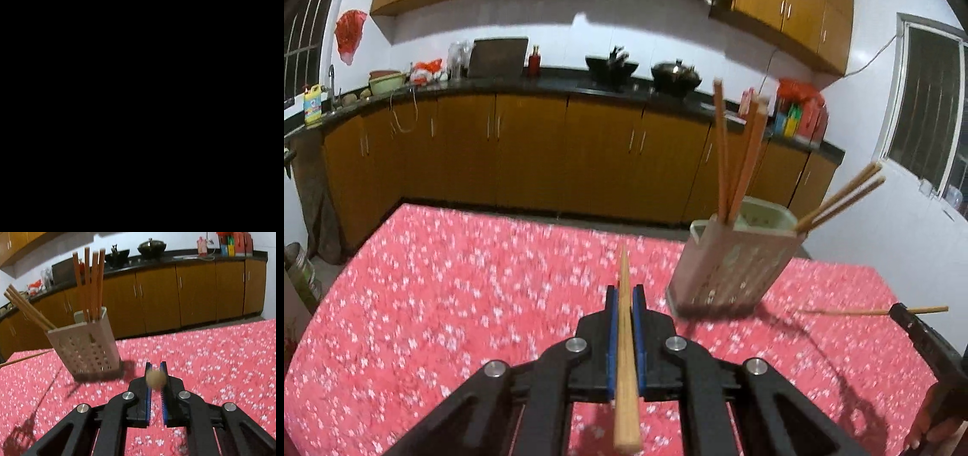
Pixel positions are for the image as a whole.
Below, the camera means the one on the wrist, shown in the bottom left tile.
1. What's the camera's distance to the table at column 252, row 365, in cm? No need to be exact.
25
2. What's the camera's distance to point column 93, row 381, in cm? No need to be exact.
33
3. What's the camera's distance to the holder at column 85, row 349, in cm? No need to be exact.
28
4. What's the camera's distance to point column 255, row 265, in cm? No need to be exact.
106
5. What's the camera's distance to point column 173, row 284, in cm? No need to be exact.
128
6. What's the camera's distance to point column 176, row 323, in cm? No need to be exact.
153
